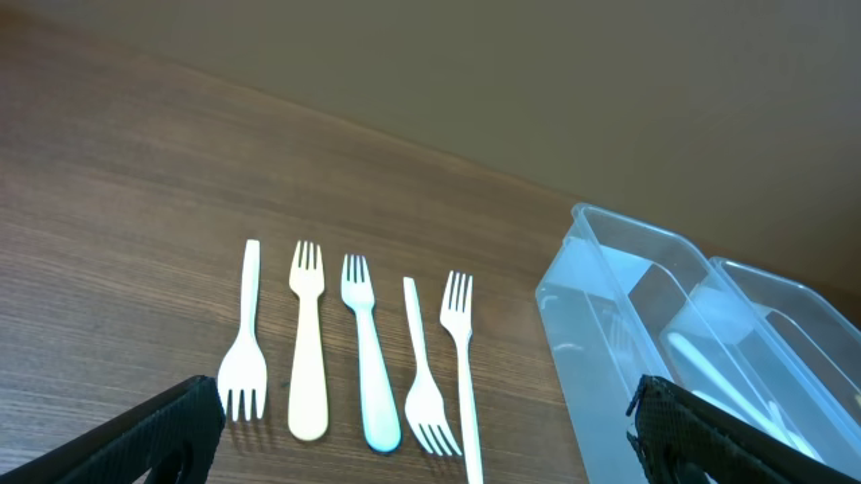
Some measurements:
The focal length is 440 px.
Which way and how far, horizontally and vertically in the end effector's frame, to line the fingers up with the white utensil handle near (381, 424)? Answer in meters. The gripper should go 0.03 meters left and 0.14 meters down.
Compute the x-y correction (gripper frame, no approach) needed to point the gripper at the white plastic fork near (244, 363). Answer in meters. To line the gripper up with the white plastic fork near (244, 363) in its own frame, it should move 0.11 meters left and 0.11 meters down.
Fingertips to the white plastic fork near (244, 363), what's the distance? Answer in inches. roughly 8 inches
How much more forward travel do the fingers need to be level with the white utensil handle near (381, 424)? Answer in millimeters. 115 millimeters from the fingertips.
